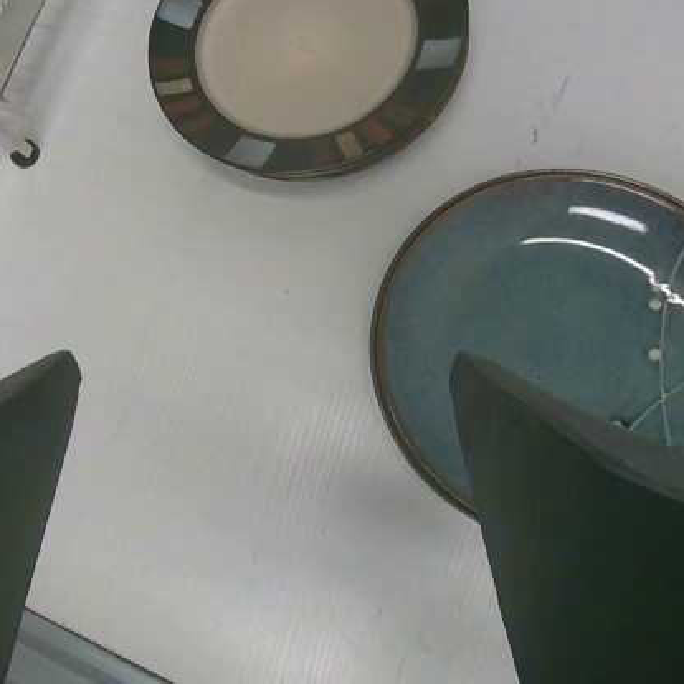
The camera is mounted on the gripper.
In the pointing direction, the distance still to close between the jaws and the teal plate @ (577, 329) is 14.8 centimeters.
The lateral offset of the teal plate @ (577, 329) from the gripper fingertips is 18.9 centimeters to the right.
